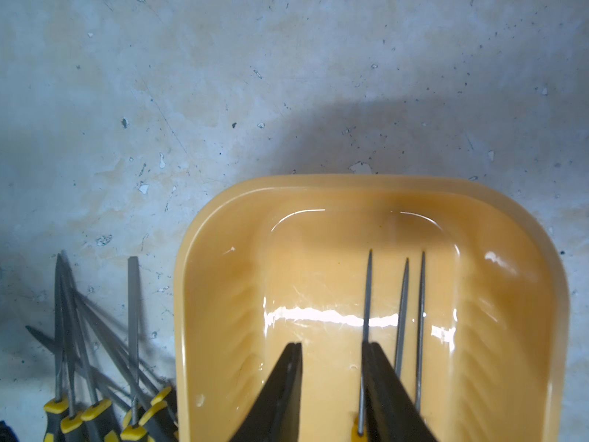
what depth is pixel <322, 408> at
Use inches. Roughly is fine. Tell me briefly.
Answer: From where the picture was taken, pixel <322, 408> is about 7 inches away.
Which one is more in the foreground, pixel <460, 337> or pixel <84, 22>? Tell me briefly.
Answer: Comparing how far pixel <460, 337> and pixel <84, 22> are from the camera, the nearer is pixel <460, 337>.
Say how far pixel <460, 337> is from pixel <268, 84>. Use inches. Roughly is fine. Tell me briefly.
Answer: Pixel <268, 84> lies at a distance from pixel <460, 337> of about 8 inches.
